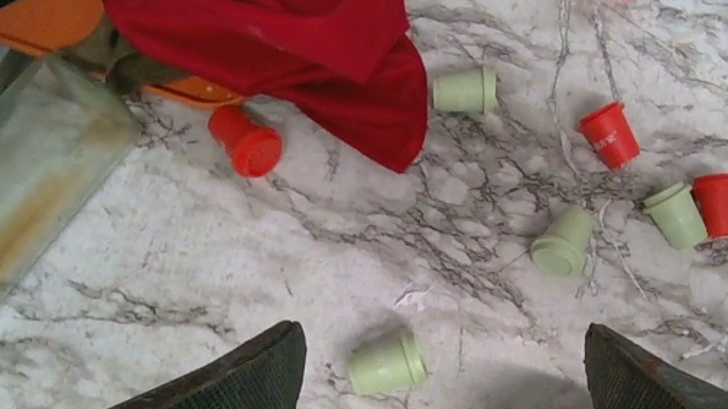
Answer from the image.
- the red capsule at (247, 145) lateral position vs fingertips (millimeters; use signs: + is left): 117
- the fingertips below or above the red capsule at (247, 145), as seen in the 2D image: below
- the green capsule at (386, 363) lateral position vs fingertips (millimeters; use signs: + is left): 30
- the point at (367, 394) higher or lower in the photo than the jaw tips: lower
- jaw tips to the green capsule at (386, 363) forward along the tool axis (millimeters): 83
